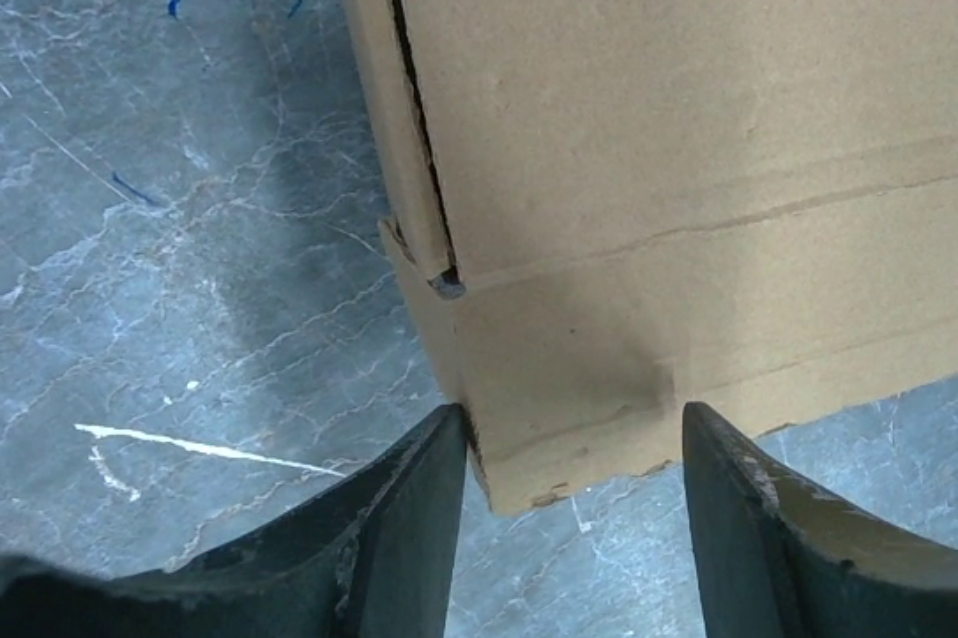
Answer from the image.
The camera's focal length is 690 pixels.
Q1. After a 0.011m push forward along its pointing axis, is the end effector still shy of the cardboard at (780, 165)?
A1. Yes

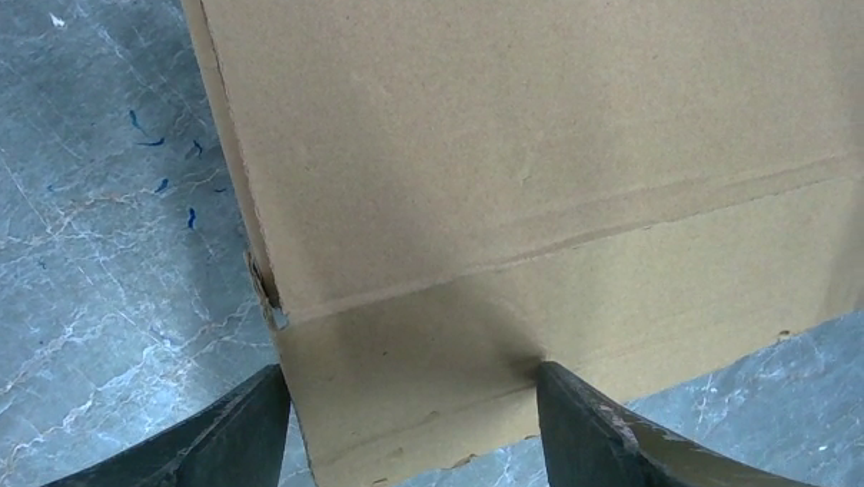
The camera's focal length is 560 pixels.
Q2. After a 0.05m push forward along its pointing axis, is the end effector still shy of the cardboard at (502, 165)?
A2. No

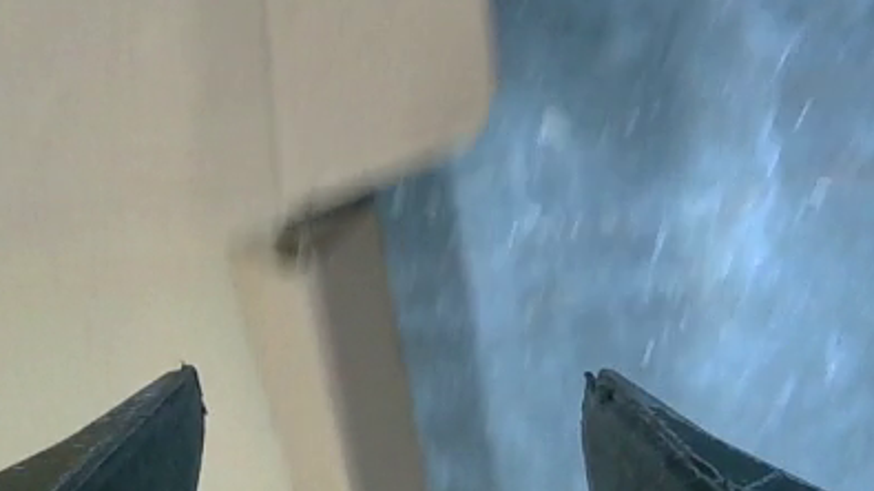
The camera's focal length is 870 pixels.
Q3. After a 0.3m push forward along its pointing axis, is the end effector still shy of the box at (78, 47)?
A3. No

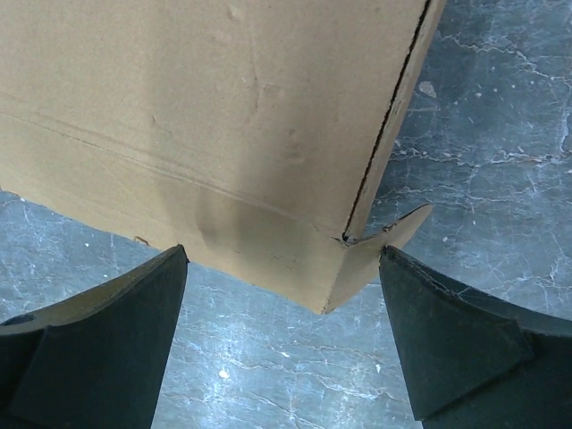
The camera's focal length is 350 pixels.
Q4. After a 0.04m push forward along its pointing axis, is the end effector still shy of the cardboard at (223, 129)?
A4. No

